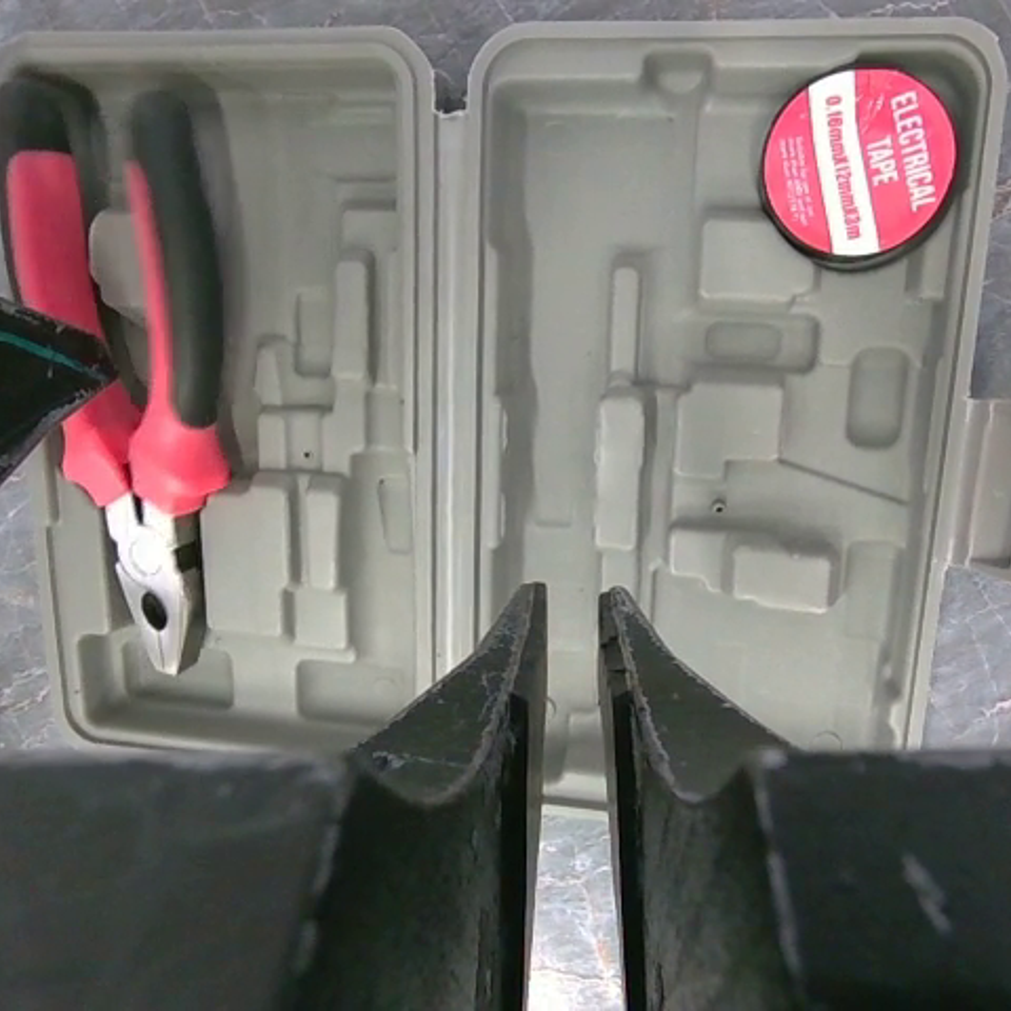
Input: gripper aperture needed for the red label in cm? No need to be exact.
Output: My estimate is 4 cm.
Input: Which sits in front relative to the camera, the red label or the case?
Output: The red label is nearer the lens.
